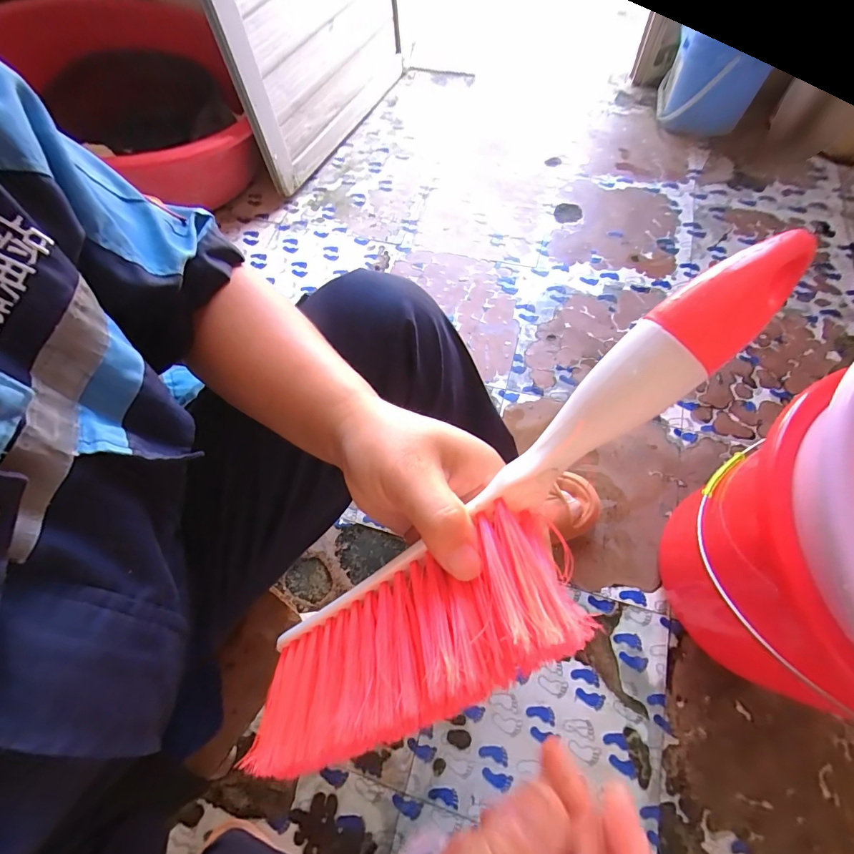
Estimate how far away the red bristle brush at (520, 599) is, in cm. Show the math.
Opposite edges: (241, 762), (813, 256)
Actual size parallel to the image plane: about 31.3 cm
Size in the image = sqrt((813 - 241)^2 + (762 - 256)^2) = 764 px
Focal length: about 410 px
Distance = focal length * actual size / size in the image = 410 * 31.3 / 764 = 16.8 cm
